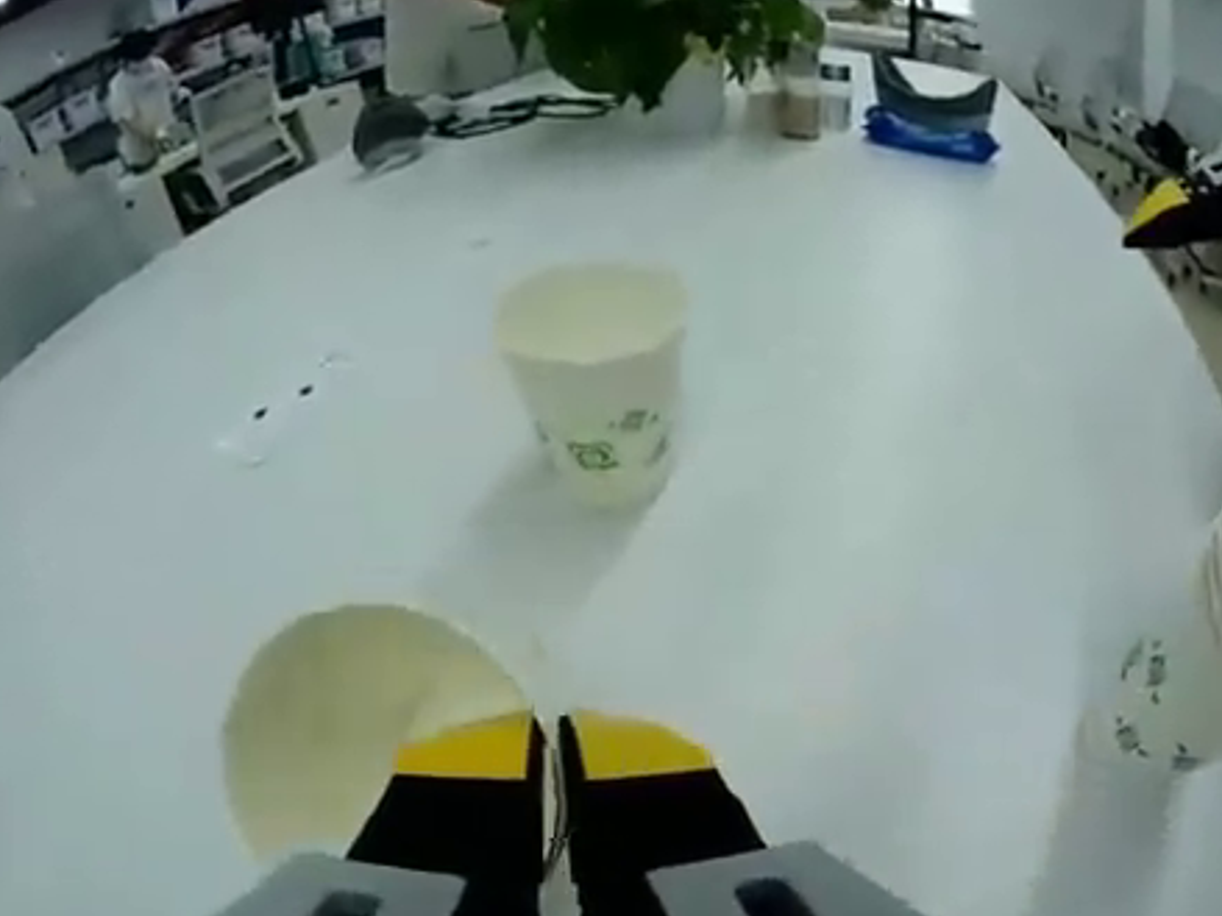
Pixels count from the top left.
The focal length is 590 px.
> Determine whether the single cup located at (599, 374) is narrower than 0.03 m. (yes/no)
no
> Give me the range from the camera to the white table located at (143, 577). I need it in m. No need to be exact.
0.26 m or so.
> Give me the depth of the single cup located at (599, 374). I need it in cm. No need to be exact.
It's 19 cm away.
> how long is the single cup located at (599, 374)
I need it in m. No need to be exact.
Around 0.10 m, longest side.
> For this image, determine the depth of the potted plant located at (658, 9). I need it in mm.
Its depth is about 492 mm.
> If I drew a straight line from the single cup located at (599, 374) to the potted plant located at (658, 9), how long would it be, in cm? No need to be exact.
It's about 53 cm.
